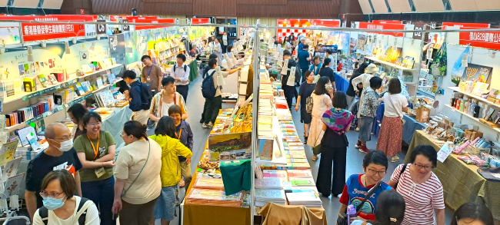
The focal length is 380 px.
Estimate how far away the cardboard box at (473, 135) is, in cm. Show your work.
Opposite edges: (464, 134), (483, 134)
Actual size ~ 26.9 cm
Size in the image = 483 - 464 = 19 px
Depth = focal length * actual size / size in the image = 380 * 26.9 / 19 = 538.0 cm
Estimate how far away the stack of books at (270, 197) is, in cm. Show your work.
Opposite edges: (254, 197), (285, 197)
Actual size ~ 29.0 cm
Size in the image = 285 - 254 = 31 px
Depth = focal length * actual size / size in the image = 380 * 29.0 / 31 = 355.5 cm
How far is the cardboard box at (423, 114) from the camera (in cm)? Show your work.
Opposite edges: (422, 105), (422, 122)
Actual size ~ 30.7 cm
Size in the image = 122 - 105 = 17 px
Depth = focal length * actual size / size in the image = 380 * 30.7 / 17 = 686.2 cm
